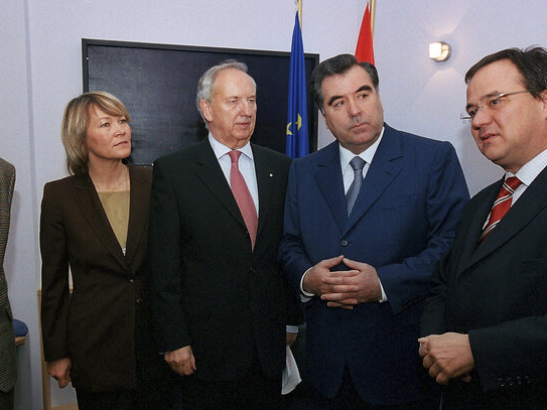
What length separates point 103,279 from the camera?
195 centimetres

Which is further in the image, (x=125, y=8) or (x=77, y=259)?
(x=125, y=8)

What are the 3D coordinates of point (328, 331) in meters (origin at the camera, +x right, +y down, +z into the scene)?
(0.19, 0.44, 1.68)

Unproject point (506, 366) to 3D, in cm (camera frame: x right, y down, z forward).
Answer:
(55, 38, 115)

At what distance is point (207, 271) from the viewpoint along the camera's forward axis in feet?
5.97

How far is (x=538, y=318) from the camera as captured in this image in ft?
3.78

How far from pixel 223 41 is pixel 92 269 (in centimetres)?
235

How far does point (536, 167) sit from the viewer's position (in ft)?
4.30

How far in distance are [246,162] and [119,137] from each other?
1.75ft

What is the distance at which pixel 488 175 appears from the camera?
279 centimetres

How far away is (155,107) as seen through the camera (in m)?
3.50

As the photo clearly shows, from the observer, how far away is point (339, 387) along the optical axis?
165cm

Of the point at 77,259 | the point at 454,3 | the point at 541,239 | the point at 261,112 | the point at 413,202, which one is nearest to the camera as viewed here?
the point at 541,239

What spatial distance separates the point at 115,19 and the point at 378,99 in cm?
248

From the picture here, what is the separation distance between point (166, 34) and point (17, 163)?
139 centimetres

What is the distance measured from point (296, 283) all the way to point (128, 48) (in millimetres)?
2474

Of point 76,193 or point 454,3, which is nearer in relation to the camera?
point 76,193

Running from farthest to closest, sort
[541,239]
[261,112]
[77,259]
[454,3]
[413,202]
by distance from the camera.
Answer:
[261,112] > [454,3] > [77,259] > [413,202] > [541,239]

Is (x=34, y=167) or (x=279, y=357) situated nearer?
(x=279, y=357)

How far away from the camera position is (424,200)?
167 cm

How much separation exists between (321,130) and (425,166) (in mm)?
2396

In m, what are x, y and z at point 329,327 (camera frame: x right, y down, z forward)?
(0.19, 0.42, 1.68)

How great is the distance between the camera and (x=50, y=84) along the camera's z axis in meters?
3.42
